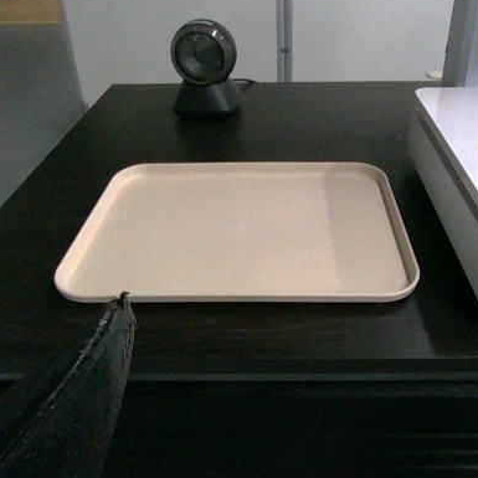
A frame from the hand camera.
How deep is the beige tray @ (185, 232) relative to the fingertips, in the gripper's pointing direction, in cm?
Roughly 32.2 centimeters.
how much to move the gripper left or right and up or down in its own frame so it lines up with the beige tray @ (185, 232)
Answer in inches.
Left 4.2 inches, down 8.3 inches.
